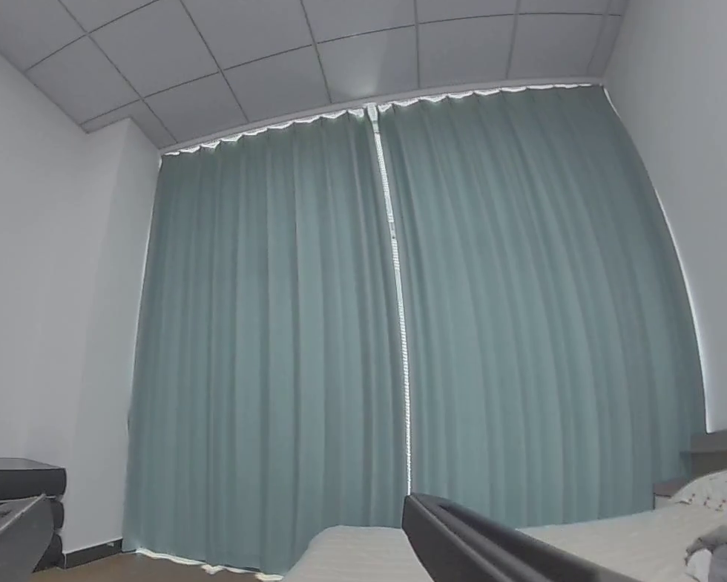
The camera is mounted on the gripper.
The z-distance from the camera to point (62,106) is 196 cm.
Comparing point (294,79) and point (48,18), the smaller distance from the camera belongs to point (48,18).
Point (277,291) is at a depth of 223 cm.
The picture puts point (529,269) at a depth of 212 cm.
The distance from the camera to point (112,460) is 178 cm.
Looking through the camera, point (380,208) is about 231 cm away.
